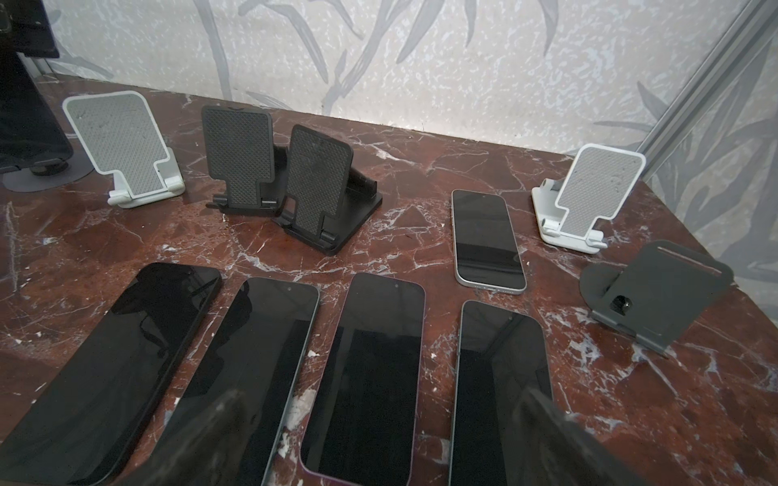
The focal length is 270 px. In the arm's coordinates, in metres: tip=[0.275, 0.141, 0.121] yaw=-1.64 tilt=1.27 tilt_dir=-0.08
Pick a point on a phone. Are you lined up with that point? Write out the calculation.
Phone: pixel (71, 442)
Where the gripper would land if lowered vertically: (369, 467)
Error right in the image ≈ -0.180 m
Error up in the image ≈ 0.011 m
Image right, in the arm's axes = (cos(yaw), sin(yaw)) = (cos(-1.64), sin(-1.64)) = (-0.069, -0.998)
Image up, in the arm's axes = (-sin(yaw), cos(yaw)) = (0.998, -0.069)
Move = error right × image right + error up × image up = -0.180 × (-0.069, -0.998) + 0.011 × (0.998, -0.069) = (0.023, 0.179) m
New position = tip + move = (0.275, 0.141) + (0.023, 0.179) = (0.298, 0.320) m
Distance to move = √(0.023² + 0.179²) = 0.180 m
Lined up (within 0.02 m)? 0.180 ≥ 0.02, so no
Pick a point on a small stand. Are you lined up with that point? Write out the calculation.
Small stand: pixel (646, 301)
Where the gripper would land if lowered vertically: (369, 467)
Error right in the image ≈ 0.240 m
Error up in the image ≈ 0.106 m
Image right, in the arm's axes = (cos(yaw), sin(yaw)) = (cos(-1.64), sin(-1.64)) = (-0.069, -0.998)
Image up, in the arm's axes = (-sin(yaw), cos(yaw)) = (0.998, -0.069)
Move = error right × image right + error up × image up = 0.240 × (-0.069, -0.998) + 0.106 × (0.998, -0.069) = (0.089, -0.247) m
New position = tip + move = (0.275, 0.141) + (0.089, -0.247) = (0.364, -0.106) m
Distance to move = √(0.089² + (-0.247)²) = 0.263 m
Lined up (within 0.02 m)? 0.263 ≥ 0.02, so no
